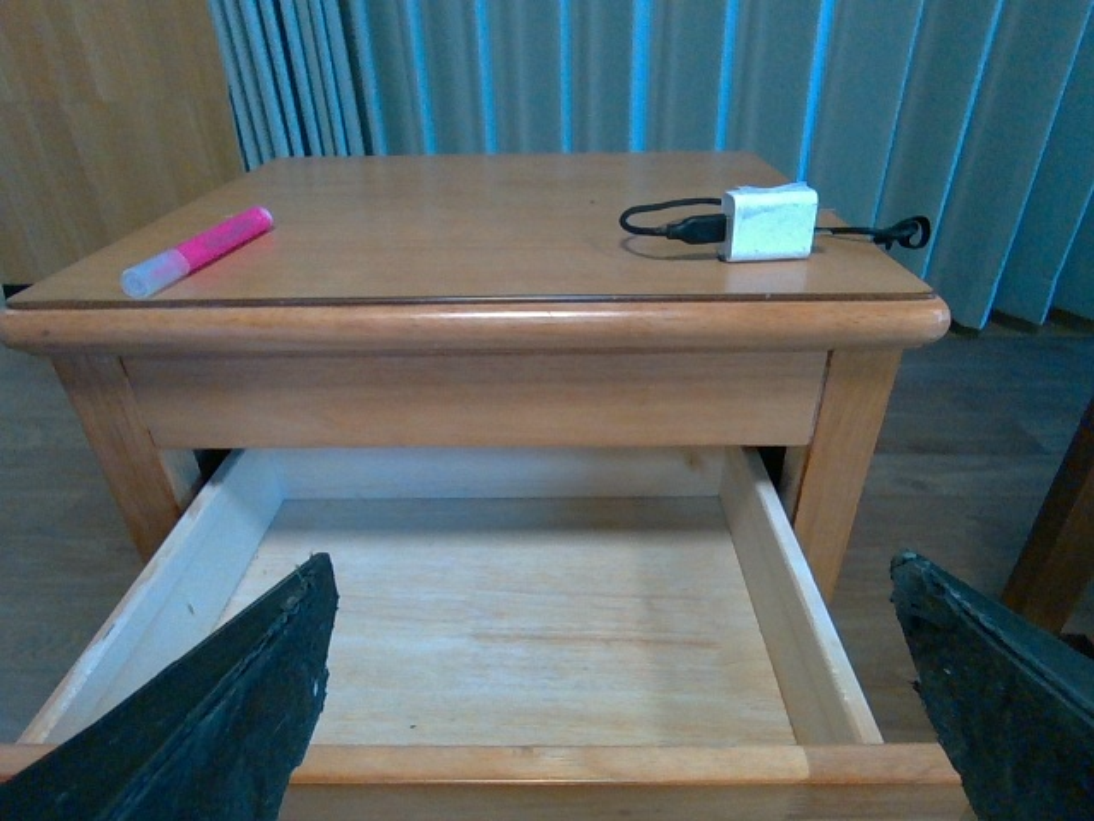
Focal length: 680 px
width of the white charger block located at x=770, y=221 in millimetres?
=> 48 mm
Estimate the camera's range to the white charger block located at x=770, y=221. (Unit: millimetres)
=> 359 mm
Figure out whether the drawer located at x=583, y=633 or the short bright-pink marker located at x=142, y=281 is nearer the camera.
=> the short bright-pink marker
